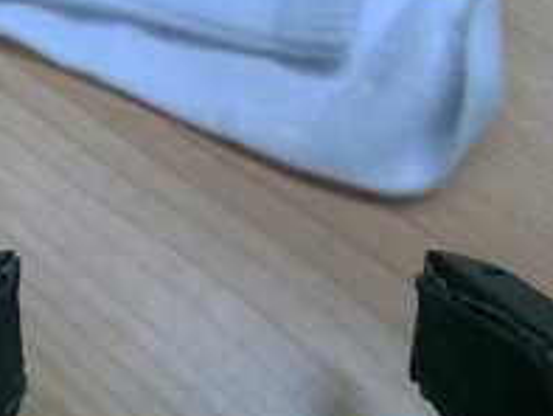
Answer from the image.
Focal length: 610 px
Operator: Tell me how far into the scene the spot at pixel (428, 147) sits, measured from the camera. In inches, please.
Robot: 6.3 in
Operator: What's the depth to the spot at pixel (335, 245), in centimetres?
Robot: 14.9 cm
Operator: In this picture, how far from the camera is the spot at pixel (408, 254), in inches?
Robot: 5.9 in
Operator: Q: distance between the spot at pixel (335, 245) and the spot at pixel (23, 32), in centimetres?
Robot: 10.3 cm
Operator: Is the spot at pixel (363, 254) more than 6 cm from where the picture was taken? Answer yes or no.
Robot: yes
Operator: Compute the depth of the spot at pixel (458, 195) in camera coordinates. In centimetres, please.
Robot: 16.1 cm
